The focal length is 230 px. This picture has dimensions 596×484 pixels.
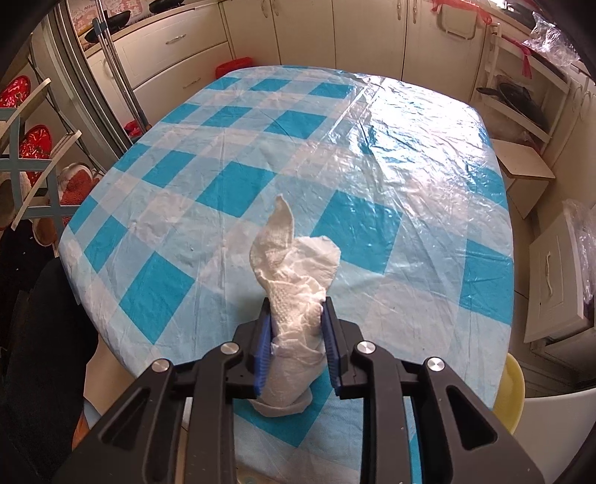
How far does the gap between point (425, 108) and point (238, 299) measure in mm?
327

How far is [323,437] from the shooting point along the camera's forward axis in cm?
8.9

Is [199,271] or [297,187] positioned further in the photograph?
[297,187]

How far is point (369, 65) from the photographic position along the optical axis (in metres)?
0.858

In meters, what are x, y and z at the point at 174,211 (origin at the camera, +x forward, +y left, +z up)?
(0.184, 0.112, 0.034)

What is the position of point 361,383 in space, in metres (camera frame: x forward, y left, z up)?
(0.064, -0.021, -0.044)

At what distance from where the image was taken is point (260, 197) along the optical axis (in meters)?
0.179

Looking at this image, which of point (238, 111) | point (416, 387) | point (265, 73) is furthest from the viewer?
point (265, 73)

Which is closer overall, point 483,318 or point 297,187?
point 483,318

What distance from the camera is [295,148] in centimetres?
20.8

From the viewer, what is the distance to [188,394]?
6.3cm

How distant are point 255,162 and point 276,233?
0.107m

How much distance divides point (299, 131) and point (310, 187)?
8.8 centimetres

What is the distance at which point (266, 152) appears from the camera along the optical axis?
0.687 ft

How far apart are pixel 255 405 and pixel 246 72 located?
0.520 m

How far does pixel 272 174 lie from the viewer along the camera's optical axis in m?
0.191

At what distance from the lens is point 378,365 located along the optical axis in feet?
0.221
